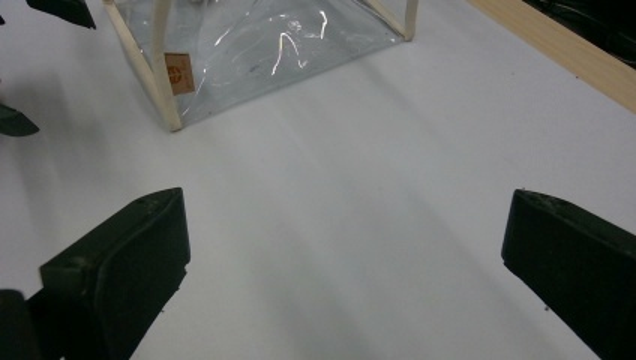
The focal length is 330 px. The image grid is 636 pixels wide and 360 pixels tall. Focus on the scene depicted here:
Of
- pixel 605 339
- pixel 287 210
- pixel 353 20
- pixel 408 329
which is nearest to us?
pixel 605 339

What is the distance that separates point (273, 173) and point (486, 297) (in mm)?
162

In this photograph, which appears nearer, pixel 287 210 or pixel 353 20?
pixel 287 210

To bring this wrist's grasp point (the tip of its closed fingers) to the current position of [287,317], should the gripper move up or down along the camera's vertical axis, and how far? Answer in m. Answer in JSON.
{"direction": "down", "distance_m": 0.074}

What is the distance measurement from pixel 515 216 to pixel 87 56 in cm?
37.1

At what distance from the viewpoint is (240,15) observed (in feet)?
1.131

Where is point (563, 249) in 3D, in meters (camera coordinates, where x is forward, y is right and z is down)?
(0.072, 0.054, 0.016)

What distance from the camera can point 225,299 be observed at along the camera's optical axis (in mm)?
195

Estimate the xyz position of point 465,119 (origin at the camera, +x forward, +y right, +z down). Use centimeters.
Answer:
(27.4, 12.5, -5.1)

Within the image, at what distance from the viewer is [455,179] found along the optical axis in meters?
0.243

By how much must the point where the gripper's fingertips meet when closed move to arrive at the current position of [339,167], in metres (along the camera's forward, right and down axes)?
(0.134, 0.008, -0.016)

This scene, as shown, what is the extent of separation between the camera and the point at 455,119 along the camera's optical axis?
0.274 m

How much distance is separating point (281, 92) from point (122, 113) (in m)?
0.134

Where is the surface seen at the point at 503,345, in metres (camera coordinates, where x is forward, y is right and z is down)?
(0.184, 0.106, 0.095)

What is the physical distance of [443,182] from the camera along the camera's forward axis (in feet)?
0.790

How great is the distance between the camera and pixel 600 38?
1.335m

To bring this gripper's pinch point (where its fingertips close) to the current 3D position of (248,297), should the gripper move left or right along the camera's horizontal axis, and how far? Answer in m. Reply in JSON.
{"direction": "left", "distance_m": 0.050}

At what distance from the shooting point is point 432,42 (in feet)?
1.074

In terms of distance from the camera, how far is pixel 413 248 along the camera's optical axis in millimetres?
214

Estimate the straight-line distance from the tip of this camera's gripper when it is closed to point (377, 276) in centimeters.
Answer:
11.0

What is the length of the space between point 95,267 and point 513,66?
363 mm

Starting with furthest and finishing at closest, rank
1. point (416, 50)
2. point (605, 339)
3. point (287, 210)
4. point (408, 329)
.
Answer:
point (416, 50) → point (287, 210) → point (408, 329) → point (605, 339)

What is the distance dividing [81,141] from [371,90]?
24.1cm

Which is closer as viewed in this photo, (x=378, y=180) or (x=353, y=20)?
(x=378, y=180)

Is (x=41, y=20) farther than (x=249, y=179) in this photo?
Yes

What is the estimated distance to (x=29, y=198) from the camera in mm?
227

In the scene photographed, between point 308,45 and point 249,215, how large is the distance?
188 mm
